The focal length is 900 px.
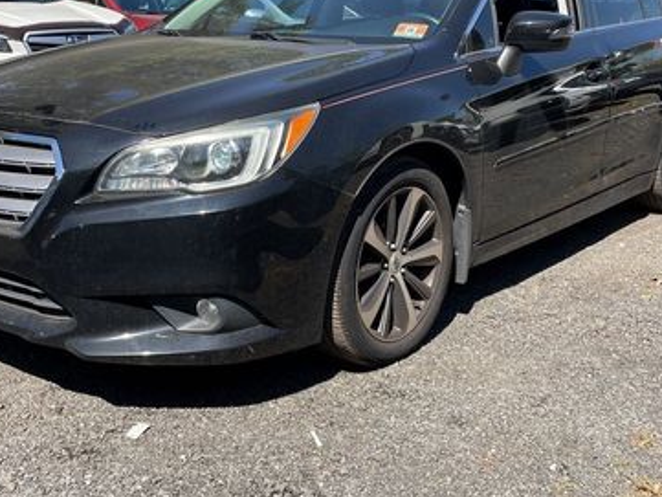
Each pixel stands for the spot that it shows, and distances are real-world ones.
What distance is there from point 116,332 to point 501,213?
5.73 feet

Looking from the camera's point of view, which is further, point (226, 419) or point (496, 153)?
point (496, 153)

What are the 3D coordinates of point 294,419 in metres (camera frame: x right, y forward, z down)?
(-0.12, 3.04, 0.56)

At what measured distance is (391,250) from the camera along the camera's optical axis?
10.9ft

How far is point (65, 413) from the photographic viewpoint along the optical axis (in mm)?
3030

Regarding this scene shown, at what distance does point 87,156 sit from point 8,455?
3.10ft

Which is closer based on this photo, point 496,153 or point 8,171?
point 8,171

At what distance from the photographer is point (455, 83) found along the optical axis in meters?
3.50

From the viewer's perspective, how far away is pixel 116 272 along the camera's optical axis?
2.76 metres

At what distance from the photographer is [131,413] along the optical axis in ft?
9.99

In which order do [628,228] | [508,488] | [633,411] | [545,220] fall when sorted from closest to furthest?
[508,488] < [633,411] < [545,220] < [628,228]

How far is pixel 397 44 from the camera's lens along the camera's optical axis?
3527 mm

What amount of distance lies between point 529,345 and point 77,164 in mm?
1930

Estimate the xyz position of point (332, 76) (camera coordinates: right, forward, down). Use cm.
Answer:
(1, 313, -60)

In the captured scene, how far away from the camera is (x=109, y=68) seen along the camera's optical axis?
3.39m

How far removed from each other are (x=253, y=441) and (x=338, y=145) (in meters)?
0.99

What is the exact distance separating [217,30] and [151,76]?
3.36ft

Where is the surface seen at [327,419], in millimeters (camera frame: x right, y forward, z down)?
(-13, 3038, 562)

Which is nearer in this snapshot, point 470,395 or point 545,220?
point 470,395

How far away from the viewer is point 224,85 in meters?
3.04

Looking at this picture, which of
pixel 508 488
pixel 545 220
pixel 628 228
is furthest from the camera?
pixel 628 228

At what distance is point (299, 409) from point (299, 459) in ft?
1.05

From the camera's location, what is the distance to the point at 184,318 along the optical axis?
2.83 m
